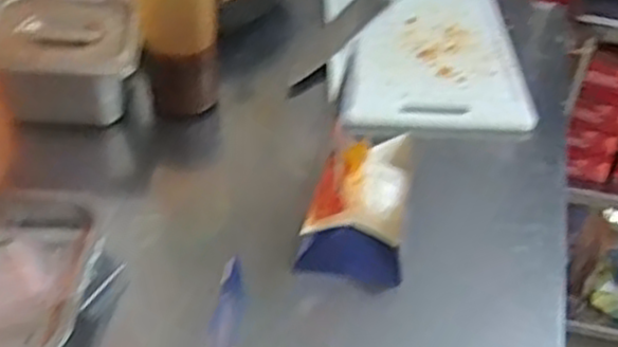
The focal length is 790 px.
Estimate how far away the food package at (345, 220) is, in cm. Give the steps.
Edge pixels: (364, 140), (365, 289)
True span: about 15.3 cm
Span in pixels = sqrt((365 - 364)^2 + (289 - 140)^2) = 149 px
Distance = focal length * true span / span in pixels = 790 * 15.3 / 149 = 81.1 cm
